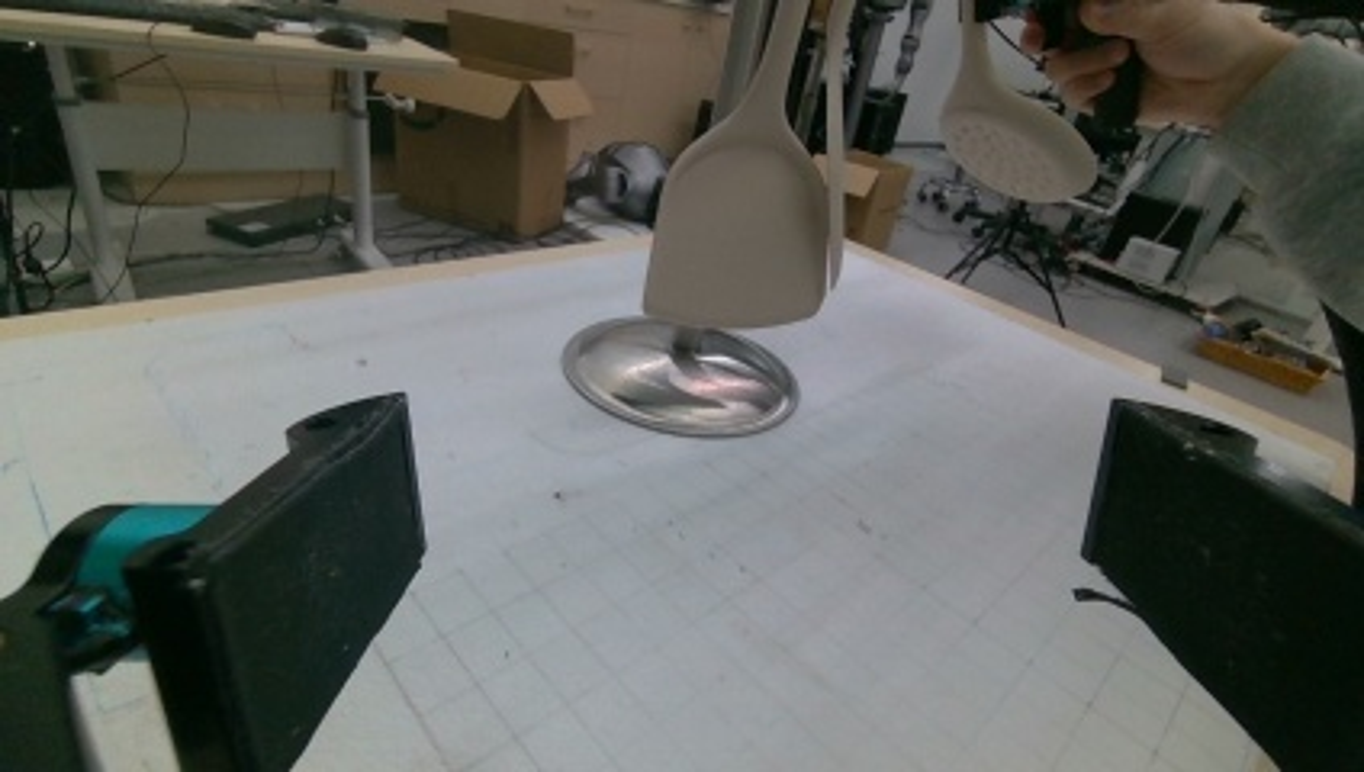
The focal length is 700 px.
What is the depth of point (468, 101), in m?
2.129
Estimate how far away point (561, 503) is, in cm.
31.6
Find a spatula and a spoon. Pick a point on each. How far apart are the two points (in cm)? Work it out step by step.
Spatula: at (741, 207), depth ~ 33.8 cm
Spoon: at (1014, 136), depth ~ 33.0 cm
Gap across the image ~ 13.3 cm
Depth gap = 33.8 - 33.0 = 0.8 cm
Distance = sqrt(gap across the image**2 + depth gap**2) = sqrt(13.3**2 + 0.8**2) = 13.3 cm
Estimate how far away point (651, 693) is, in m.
0.240
